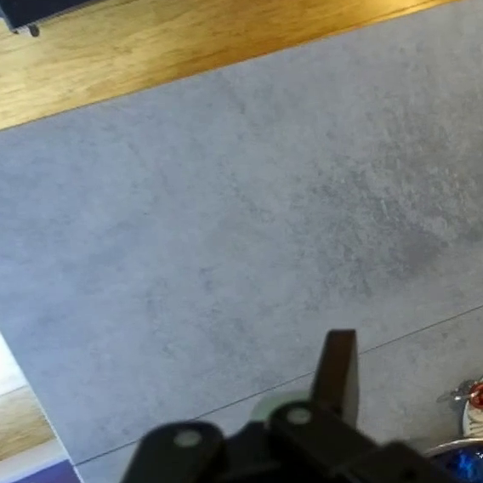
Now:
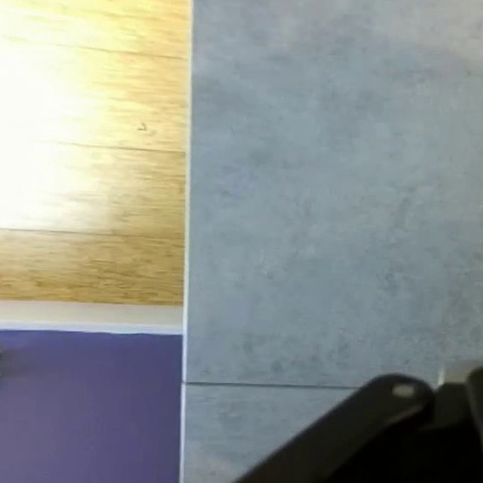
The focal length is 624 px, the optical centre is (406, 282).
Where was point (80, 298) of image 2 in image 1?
hidden
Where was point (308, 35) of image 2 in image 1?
[32, 241]
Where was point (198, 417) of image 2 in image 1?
[95, 482]
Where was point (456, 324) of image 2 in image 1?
[225, 356]
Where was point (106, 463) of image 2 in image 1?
out of view
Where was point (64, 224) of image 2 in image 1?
hidden
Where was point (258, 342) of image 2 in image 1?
[105, 422]
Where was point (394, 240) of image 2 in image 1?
[155, 326]
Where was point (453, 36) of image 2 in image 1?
[120, 199]
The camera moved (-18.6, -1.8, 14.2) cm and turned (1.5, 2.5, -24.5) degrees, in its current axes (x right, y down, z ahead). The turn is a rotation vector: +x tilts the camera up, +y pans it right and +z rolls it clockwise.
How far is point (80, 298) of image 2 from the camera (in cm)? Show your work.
In image 1: hidden, so can't triangulate
Estimated depth ≈ 100.9 cm
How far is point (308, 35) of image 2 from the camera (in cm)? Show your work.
In image 1: (32, 241)
Lens distortion: small
Without the rotation = (32, 241) rotated by (-1.5, -2.5, 24.5) degrees = (46, 96)
Shift in x = 46 - 308 = -262 px
Pixels from centre = 46 - 406 = -360 px
Depth = (focal length × move right - pixels from centre × move ahead) / shift = (624 × (-18.6) - (-360) × 14.2) / (-262) = (-11606.4 - (-5112)) / (-262) = -6494.4 / (-262) = 24.8 cm
